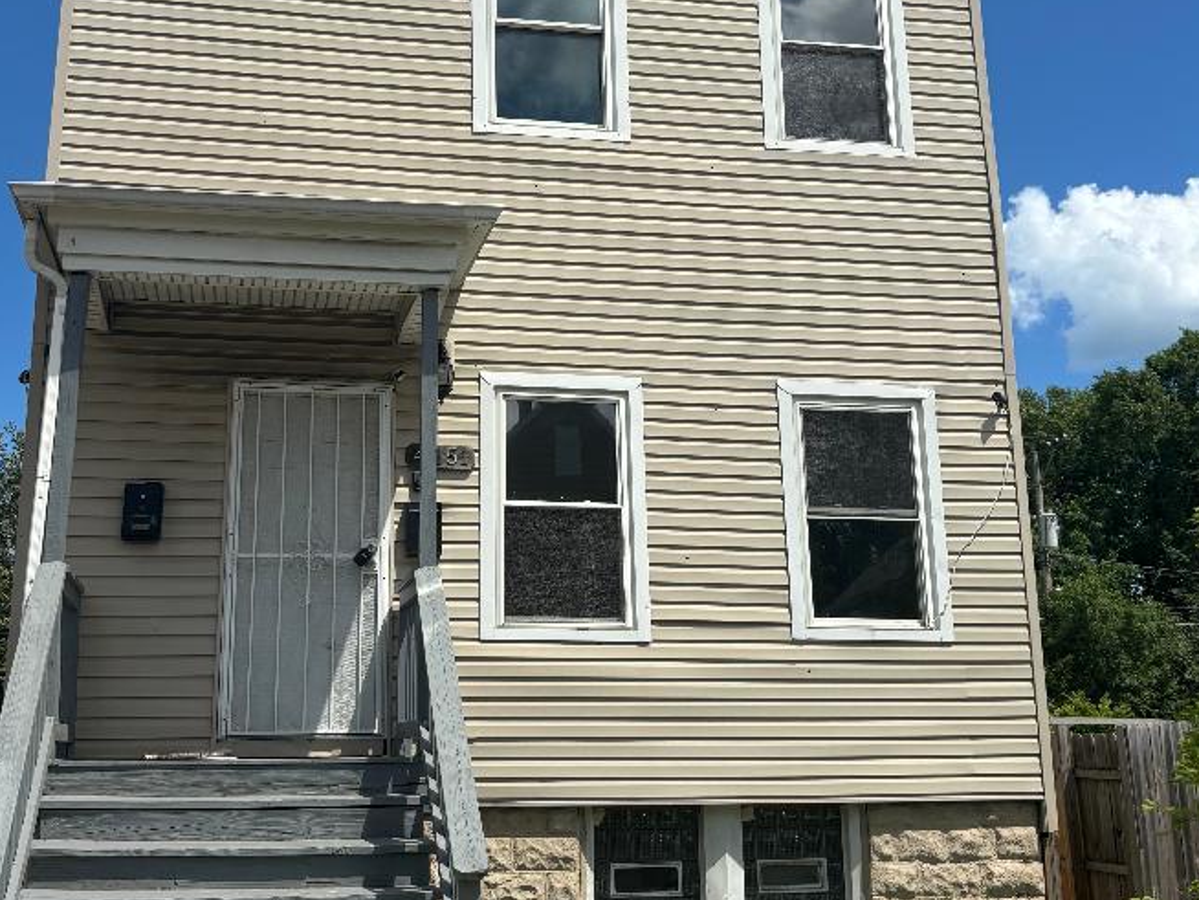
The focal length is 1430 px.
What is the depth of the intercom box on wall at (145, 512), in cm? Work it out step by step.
Opposite edges: (144, 480), (140, 545)
Actual span ≈ 35.5 cm
Span in the image = sqrt((144 - 140)^2 + (545 - 480)^2) = 65 px
Depth = focal length * actual span / span in the image = 1430 * 35.5 / 65 = 781.0 cm
